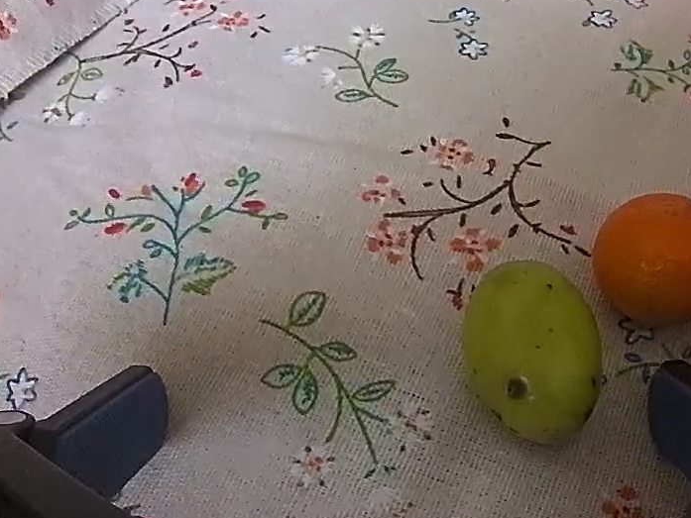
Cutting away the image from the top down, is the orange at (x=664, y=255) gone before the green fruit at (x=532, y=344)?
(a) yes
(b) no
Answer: a
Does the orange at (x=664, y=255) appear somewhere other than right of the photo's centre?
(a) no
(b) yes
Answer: a
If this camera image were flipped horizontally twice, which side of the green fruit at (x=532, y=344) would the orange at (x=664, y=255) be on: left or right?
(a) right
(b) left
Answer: a
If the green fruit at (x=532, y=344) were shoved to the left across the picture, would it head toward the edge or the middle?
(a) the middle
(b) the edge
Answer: a
